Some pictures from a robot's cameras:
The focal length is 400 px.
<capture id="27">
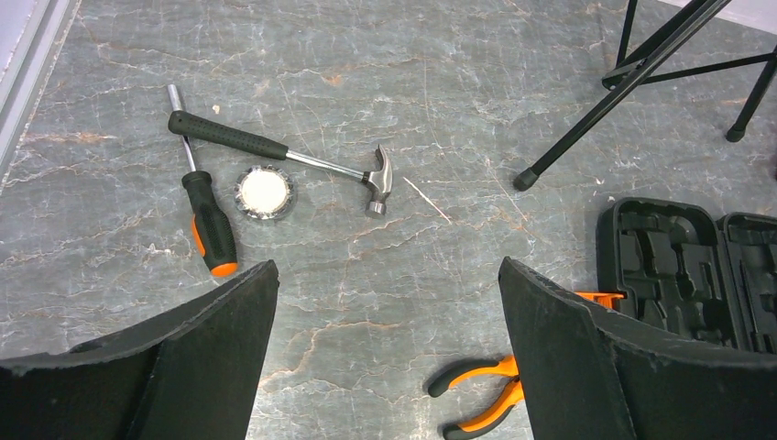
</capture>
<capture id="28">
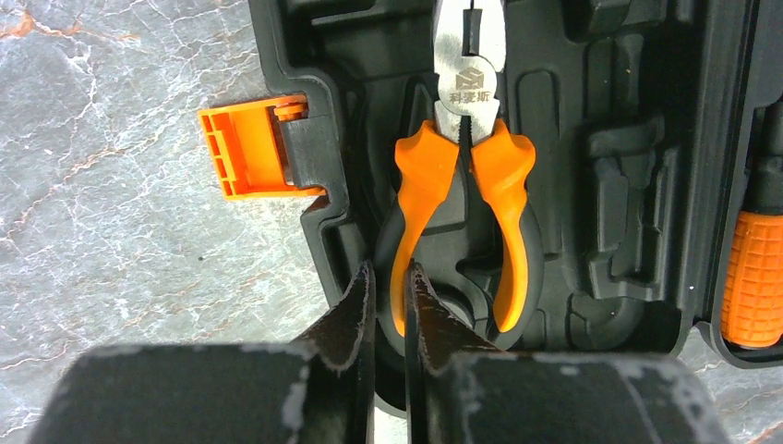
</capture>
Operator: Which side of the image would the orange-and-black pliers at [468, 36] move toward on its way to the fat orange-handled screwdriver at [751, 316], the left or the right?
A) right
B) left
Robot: A)
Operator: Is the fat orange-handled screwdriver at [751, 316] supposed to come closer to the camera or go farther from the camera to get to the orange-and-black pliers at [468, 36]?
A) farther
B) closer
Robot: B)
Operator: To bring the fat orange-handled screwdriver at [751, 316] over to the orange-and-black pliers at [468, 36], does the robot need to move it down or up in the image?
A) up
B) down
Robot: A)
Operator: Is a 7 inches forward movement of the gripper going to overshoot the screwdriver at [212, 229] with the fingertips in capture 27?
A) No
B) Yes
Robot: B)
